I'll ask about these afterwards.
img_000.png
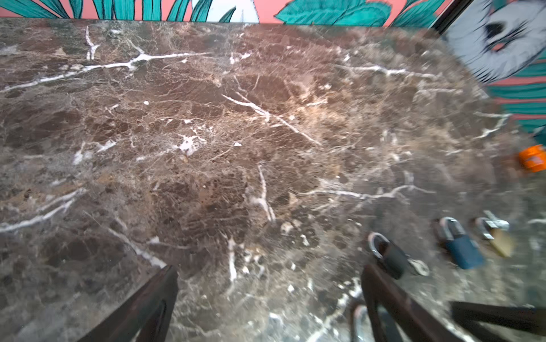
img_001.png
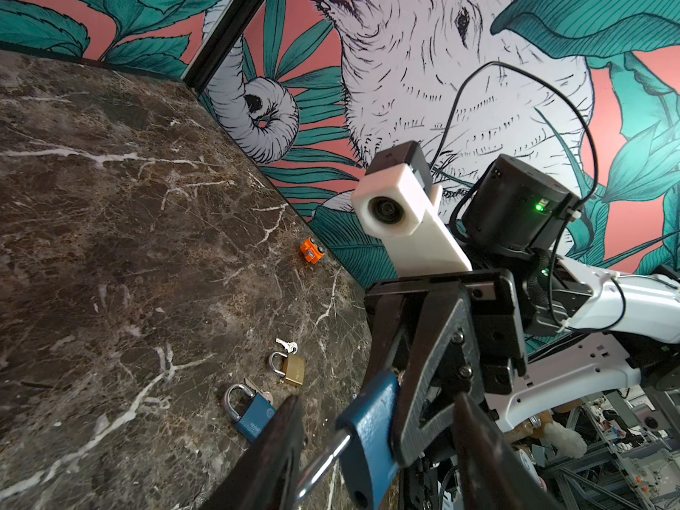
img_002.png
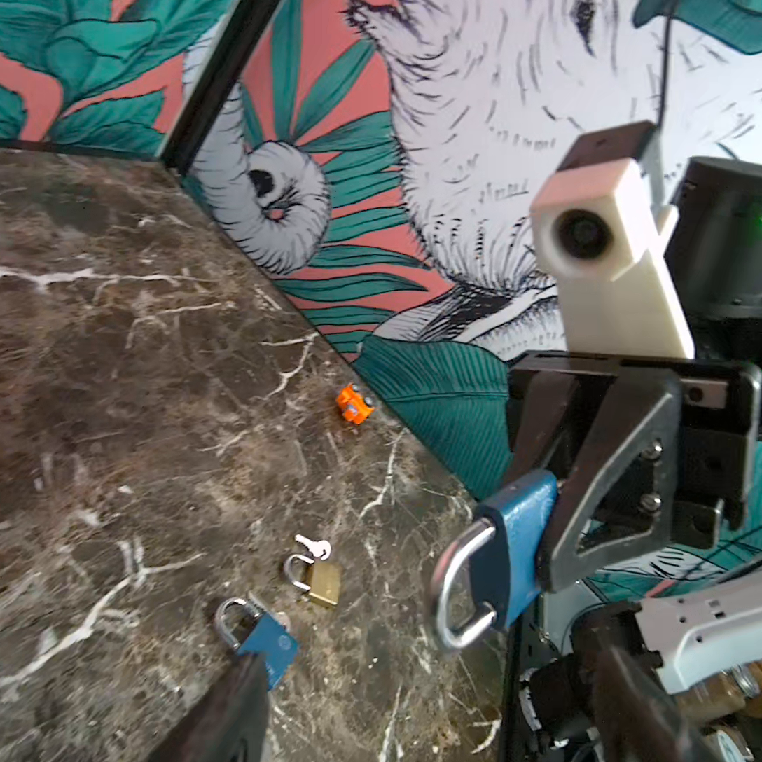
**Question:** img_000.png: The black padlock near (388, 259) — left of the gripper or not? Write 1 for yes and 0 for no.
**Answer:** 0

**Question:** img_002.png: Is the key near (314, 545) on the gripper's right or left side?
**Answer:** left

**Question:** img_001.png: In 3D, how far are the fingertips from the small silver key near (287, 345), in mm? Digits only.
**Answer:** 332

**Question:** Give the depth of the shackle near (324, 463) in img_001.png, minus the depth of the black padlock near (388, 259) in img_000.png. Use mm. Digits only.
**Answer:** -133

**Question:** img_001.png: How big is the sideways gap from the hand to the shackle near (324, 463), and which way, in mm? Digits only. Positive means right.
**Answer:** -16

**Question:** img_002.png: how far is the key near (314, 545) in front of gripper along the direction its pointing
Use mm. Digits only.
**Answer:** 267

